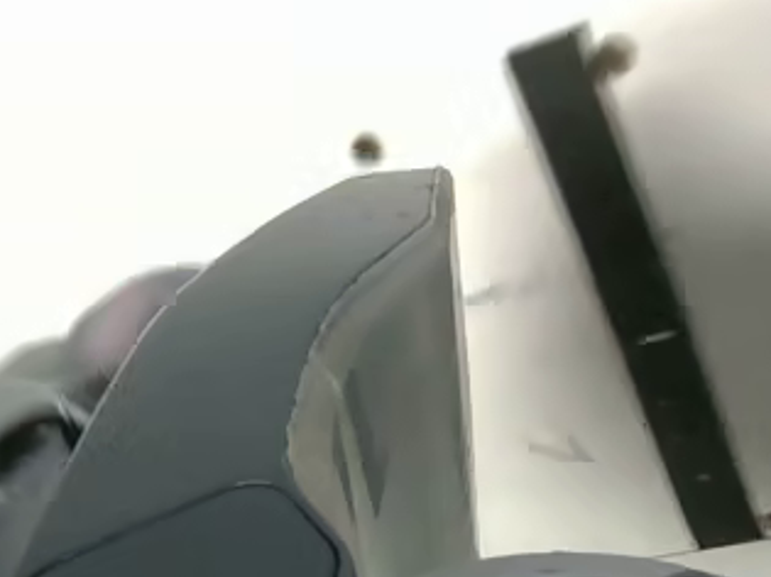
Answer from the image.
Q: Tell me how wide the narrow black strip at (556, 84) is.
A: I'd put it at 1.8 centimeters.
Q: distance from camera to the narrow black strip at (556, 84)?
A: It's 22.2 centimeters away.
